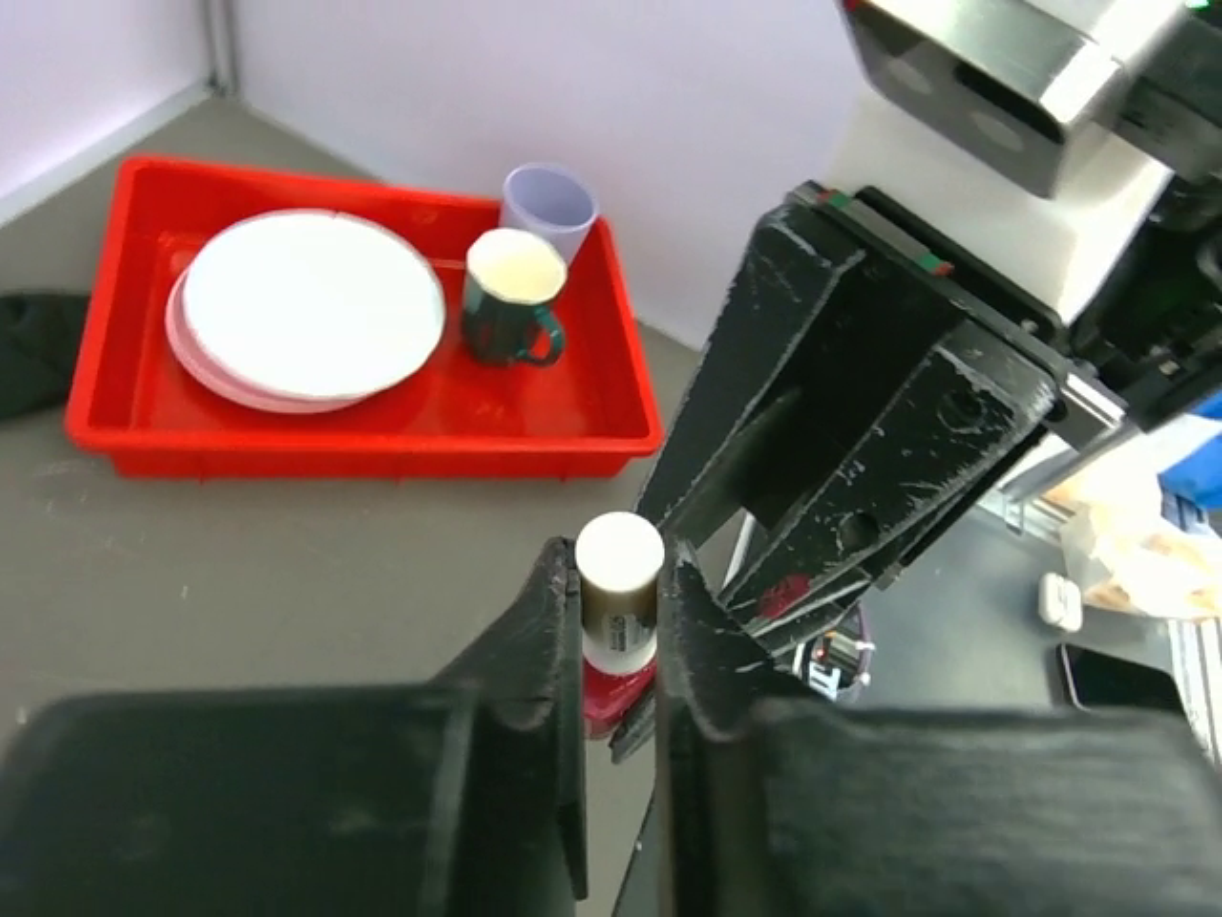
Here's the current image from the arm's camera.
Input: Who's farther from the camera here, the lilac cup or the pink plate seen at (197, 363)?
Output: Of the lilac cup and the pink plate seen at (197, 363), the one sitting further away is the lilac cup.
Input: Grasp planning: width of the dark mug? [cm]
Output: The physical width of the dark mug comes out to 8.1 cm.
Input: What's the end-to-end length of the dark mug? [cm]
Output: Based on the photo, the length of the dark mug is estimated at 11.8 cm.
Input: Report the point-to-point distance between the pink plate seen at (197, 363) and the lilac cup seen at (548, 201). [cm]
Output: The segment joining the pink plate seen at (197, 363) and the lilac cup seen at (548, 201) has a length of 34.2 cm.
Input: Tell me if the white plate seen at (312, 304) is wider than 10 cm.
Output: Yep.
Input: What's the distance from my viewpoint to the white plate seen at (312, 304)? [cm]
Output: Along the camera's viewing axis, the white plate seen at (312, 304) is 65.4 cm out.
